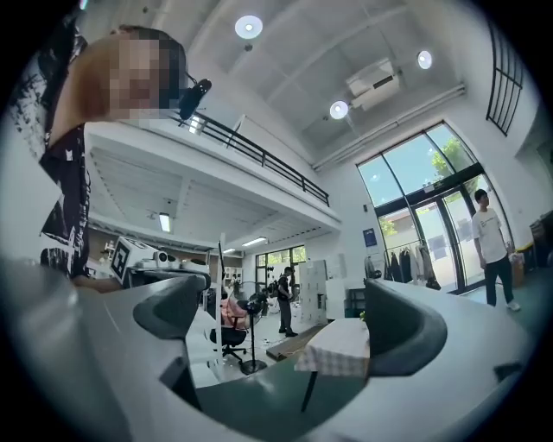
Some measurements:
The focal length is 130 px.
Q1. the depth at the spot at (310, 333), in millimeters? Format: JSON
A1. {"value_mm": 2521}

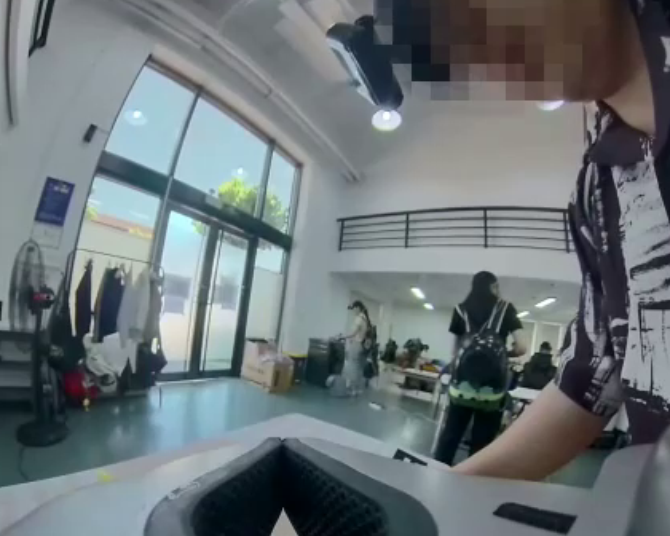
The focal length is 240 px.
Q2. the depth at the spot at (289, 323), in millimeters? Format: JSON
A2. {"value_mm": 4668}

